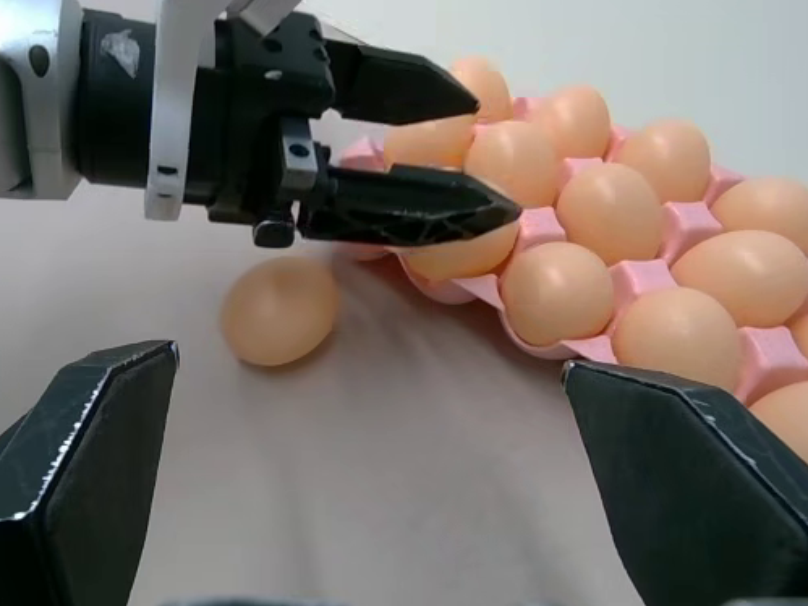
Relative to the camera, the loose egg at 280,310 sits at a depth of 24 cm.
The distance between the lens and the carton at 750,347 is 23 cm.
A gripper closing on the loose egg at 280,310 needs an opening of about 5 cm.
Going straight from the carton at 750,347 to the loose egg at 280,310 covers 17 cm.
